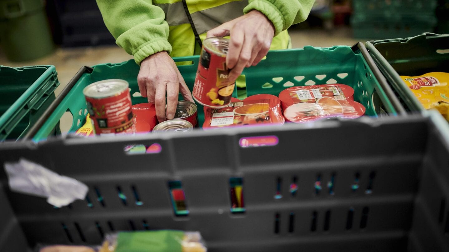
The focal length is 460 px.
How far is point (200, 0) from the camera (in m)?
0.836
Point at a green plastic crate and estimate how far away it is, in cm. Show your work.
Position in the image: (257, 81)
Edge pixels: (36, 123), (376, 72)
Size in pixels = √((376 − 36)² + (123 − 72)²) = 344 px
True size ≈ 61.0 cm
Depth = focal length × true size / size in pixels = 460 × 61.0 / 344 = 81.6 cm
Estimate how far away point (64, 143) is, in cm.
54.4
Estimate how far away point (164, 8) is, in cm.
86.9
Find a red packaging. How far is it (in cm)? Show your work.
Position in the image: (323, 109)
Edge pixels: (283, 112), (364, 107)
Size in pixels = √((364 − 283)² + (112 − 107)²) = 81 px
True size ≈ 12.8 cm
Depth = focal length × true size / size in pixels = 460 × 12.8 / 81 = 72.7 cm
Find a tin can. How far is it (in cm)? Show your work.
Position in the image: (214, 74)
Edge pixels: (212, 106), (214, 36)
Size in pixels = √((214 − 212)² + (106 − 36)²) = 70 px
True size ≈ 10.4 cm
Depth = focal length × true size / size in pixels = 460 × 10.4 / 70 = 68.3 cm
